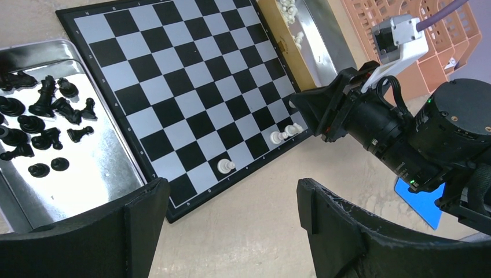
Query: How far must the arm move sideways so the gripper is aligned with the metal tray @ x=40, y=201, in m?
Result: 0.214 meters to the left
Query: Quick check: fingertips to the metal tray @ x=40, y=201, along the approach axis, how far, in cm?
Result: ~4.8 centimeters
